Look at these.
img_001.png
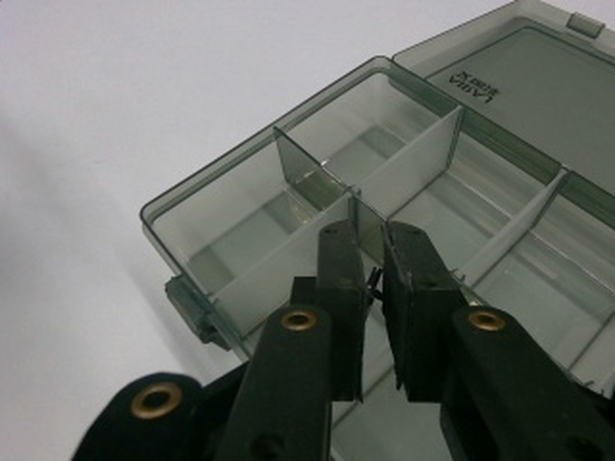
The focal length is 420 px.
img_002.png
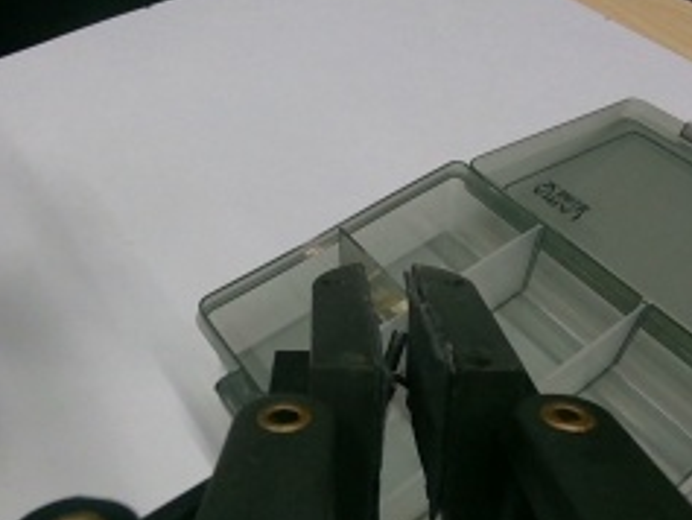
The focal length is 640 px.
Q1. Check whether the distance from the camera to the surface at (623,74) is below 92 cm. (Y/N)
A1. Y.

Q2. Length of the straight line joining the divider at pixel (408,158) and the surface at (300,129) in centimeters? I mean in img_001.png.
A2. 5.1

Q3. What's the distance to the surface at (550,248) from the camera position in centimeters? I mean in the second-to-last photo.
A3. 17.6

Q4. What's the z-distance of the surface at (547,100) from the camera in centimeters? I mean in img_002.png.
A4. 37.2

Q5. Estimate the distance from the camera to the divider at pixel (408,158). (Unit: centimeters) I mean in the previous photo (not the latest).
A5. 16.6

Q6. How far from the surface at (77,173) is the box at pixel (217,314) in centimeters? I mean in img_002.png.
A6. 15.8

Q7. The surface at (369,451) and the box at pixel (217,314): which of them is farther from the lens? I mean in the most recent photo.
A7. box at pixel (217,314)

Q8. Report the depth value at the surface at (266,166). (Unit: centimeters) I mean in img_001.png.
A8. 18.7

